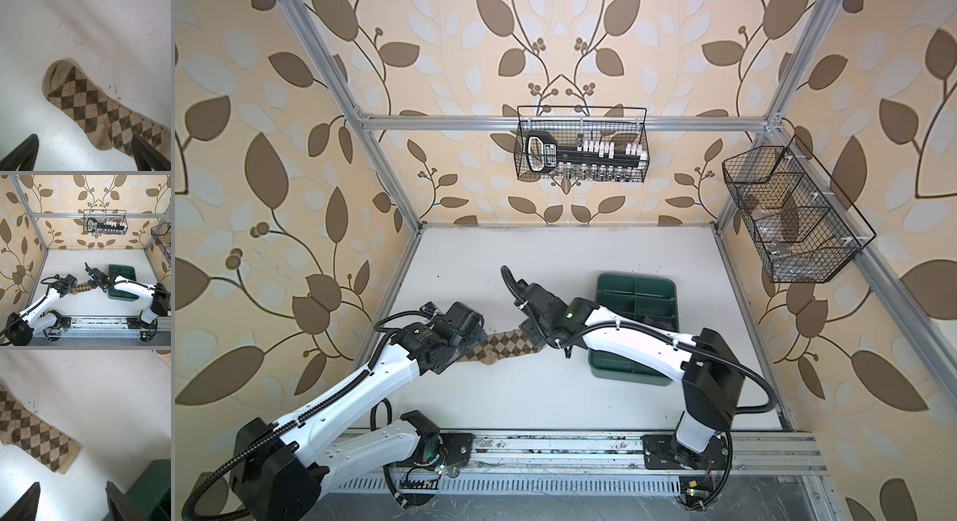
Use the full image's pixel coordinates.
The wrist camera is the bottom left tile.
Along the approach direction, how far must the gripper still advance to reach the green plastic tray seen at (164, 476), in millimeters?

I'd say 77mm.

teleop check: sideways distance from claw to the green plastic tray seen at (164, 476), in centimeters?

Best guess: 19.1cm right.

